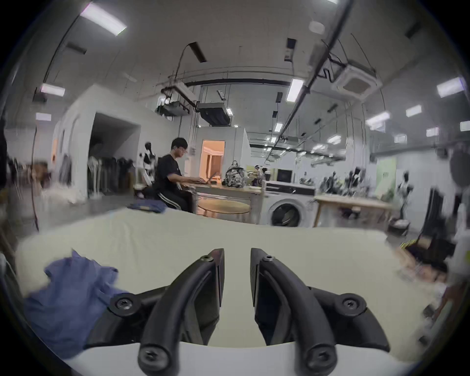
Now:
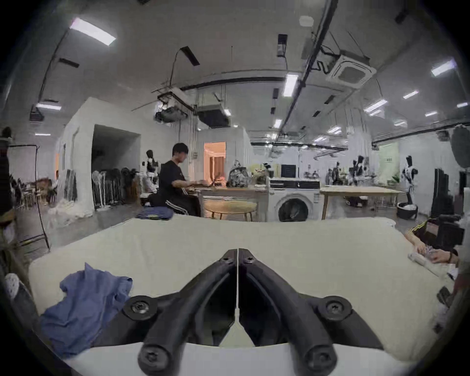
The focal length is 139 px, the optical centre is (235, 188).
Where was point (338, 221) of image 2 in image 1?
[332, 229]
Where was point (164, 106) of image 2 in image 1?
[167, 100]
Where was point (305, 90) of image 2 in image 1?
[308, 97]
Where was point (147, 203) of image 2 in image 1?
[141, 195]
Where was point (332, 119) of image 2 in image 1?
[333, 127]
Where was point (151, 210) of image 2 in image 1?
[143, 201]
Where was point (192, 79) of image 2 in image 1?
[197, 75]
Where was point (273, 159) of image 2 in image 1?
[270, 162]
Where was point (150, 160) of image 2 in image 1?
[147, 152]
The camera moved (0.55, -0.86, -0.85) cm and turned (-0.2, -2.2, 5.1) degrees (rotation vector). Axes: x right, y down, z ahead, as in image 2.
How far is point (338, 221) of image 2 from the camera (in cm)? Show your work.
In image 1: (332, 229)
Lens distortion: too large to triangulate
Estimated depth ≈ 86.7 cm
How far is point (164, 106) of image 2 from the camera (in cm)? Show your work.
In image 1: (167, 100)
Lens distortion: too large to triangulate
Estimated depth ≈ 466.2 cm
